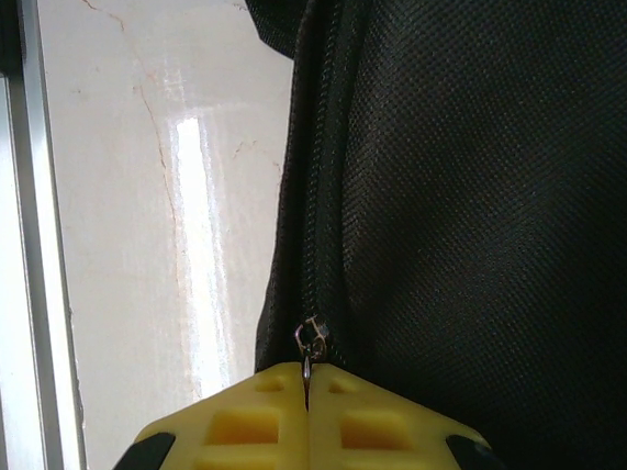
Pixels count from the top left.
From the viewpoint of this photo, the surface at x=457, y=198 is 9 cm away.
From the viewpoint of this photo, the surface at x=423, y=414 is 7 cm away.
From the viewpoint of this photo, the surface at x=275, y=468 is 6 cm away.
From the viewpoint of this photo, the surface at x=131, y=23 is 19 cm away.
From the viewpoint of this photo, the surface at x=477, y=92 is 8 cm away.
From the viewpoint of this photo, the surface at x=7, y=275 is 20 cm away.
The distance from the camera to the surface at x=171, y=254 is 19 cm.
